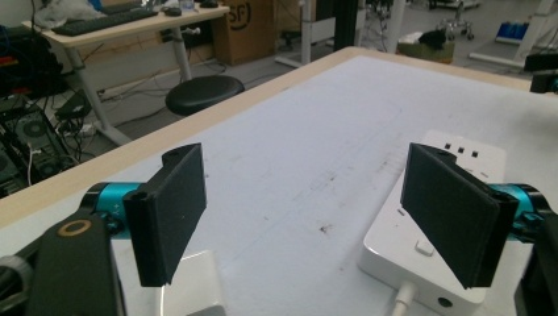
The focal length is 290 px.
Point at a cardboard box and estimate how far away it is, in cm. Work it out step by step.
Position in the image: (245, 29)
Opposite edges: (213, 32), (274, 32)
Apparent size = 274 - 213 = 61 px
Physical size ≈ 58.5 cm
Depth = focal length × physical size / apparent size = 290 × 58.5 / 61 = 278.1 cm
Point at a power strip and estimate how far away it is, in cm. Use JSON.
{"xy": [400, 260], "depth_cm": 21.5}
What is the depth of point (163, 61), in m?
1.786
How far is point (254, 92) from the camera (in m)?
0.555
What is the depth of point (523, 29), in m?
2.771
